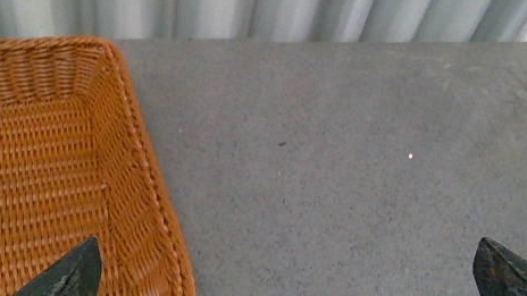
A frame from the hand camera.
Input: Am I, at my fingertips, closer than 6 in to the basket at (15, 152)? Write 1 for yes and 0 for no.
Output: 0
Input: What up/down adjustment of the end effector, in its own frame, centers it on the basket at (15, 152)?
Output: 5.7 in down
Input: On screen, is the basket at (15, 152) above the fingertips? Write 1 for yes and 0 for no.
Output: 1
